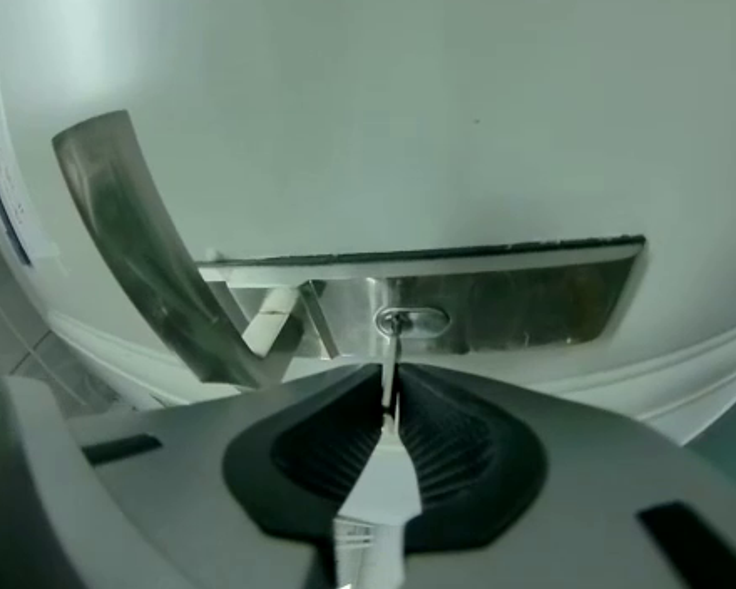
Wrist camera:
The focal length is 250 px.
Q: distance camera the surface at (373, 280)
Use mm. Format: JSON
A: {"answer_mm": 125}
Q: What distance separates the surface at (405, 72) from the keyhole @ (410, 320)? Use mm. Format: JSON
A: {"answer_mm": 116}
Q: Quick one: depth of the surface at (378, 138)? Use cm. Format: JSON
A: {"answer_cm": 8.0}
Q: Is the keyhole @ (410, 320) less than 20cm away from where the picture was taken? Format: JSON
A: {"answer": true}
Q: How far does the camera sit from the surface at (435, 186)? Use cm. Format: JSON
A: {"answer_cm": 8.8}
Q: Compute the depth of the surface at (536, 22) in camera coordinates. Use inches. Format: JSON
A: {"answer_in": 1.6}
